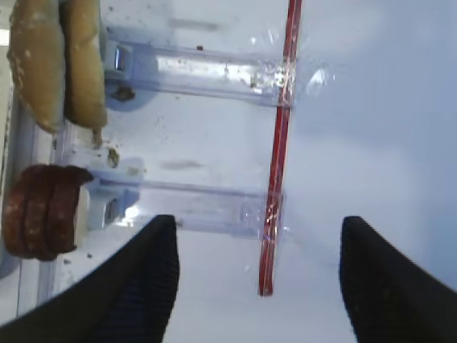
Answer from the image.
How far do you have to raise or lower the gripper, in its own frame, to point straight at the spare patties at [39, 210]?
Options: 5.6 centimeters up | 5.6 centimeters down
5.6 centimeters down
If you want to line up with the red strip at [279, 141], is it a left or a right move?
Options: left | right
right
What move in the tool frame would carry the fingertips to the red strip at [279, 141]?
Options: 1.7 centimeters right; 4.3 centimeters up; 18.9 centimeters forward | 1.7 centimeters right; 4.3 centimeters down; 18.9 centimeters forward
1.7 centimeters right; 4.3 centimeters down; 18.9 centimeters forward
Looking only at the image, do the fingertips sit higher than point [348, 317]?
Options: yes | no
yes
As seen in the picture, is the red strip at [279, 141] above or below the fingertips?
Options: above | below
above
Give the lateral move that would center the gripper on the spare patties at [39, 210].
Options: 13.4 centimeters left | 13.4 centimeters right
13.4 centimeters left
